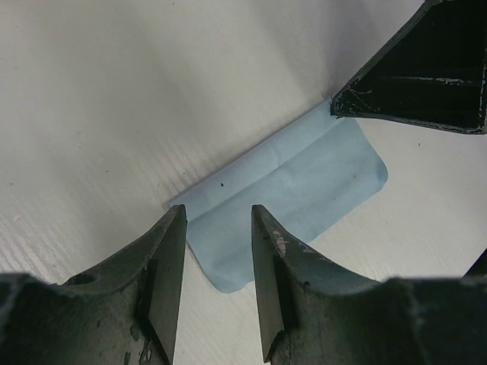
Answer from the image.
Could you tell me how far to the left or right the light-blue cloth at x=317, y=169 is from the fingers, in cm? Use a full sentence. Lining my fingers up with the light-blue cloth at x=317, y=169 takes a sideways move of 6.3 cm to the right.
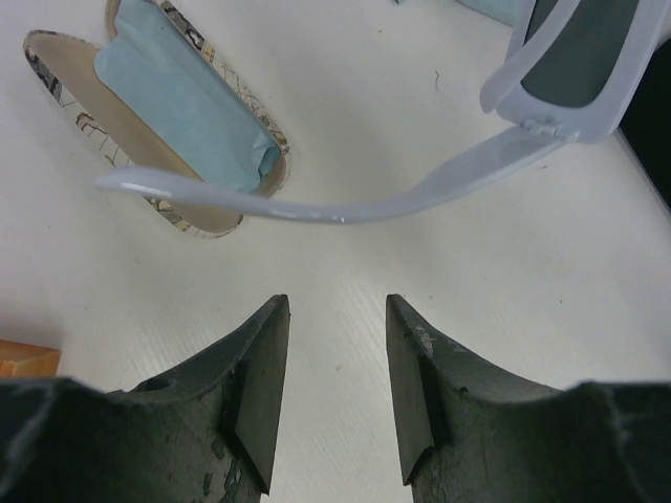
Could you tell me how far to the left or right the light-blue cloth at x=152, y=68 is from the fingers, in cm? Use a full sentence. Lining my fingers up with the light-blue cloth at x=152, y=68 takes a sideways move of 12.3 cm to the left.
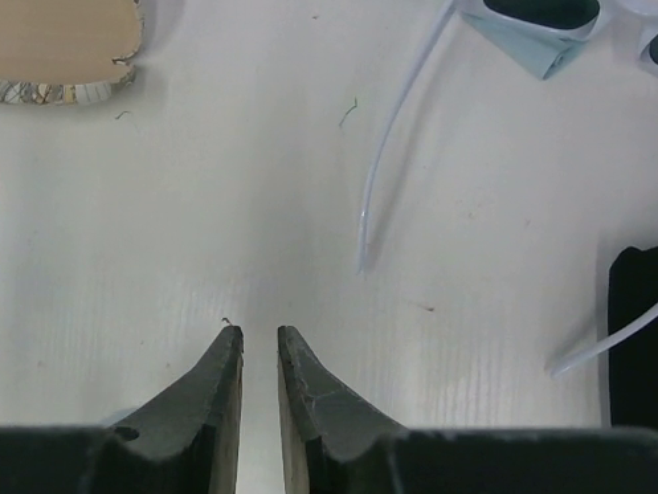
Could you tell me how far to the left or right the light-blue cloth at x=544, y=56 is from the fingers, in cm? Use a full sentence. Lining my fingers up with the light-blue cloth at x=544, y=56 takes a sideways move of 13.6 cm to the right.
